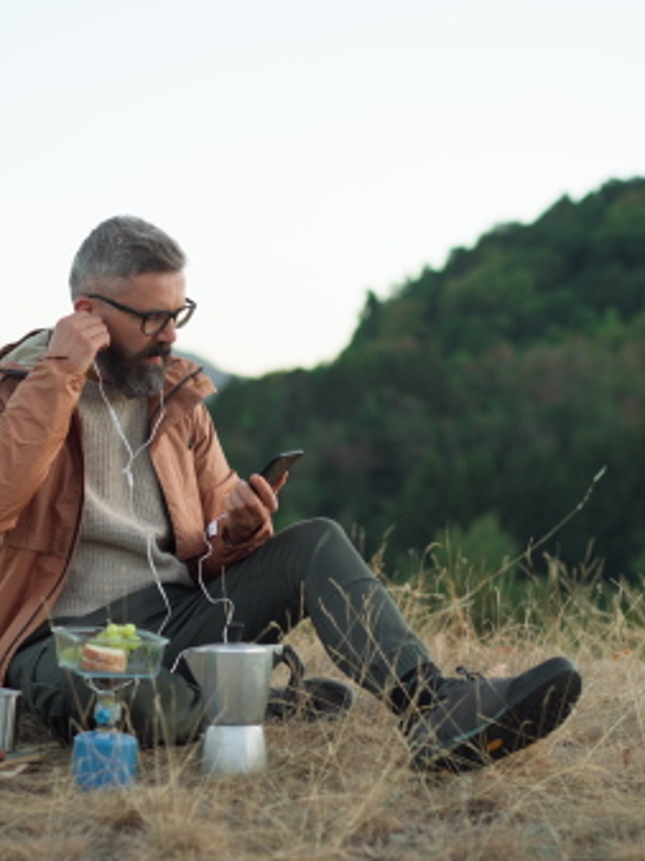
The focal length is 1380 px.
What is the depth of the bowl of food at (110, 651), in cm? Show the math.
Edges: (53, 639), (168, 641)
Physical span ≈ 26.3 cm
Span in pixels = sqrt((168 - 53)^2 + (641 - 639)^2) = 115 px
Distance = focal length * physical span / span in pixels = 1380 * 26.3 / 115 = 315.6 cm
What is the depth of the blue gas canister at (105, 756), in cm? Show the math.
Edges: (71, 760), (139, 760)
Physical span ≈ 15.1 cm
Span in pixels = 139 - 71 = 68 px
Distance = focal length * physical span / span in pixels = 1380 * 15.1 / 68 = 306.4 cm
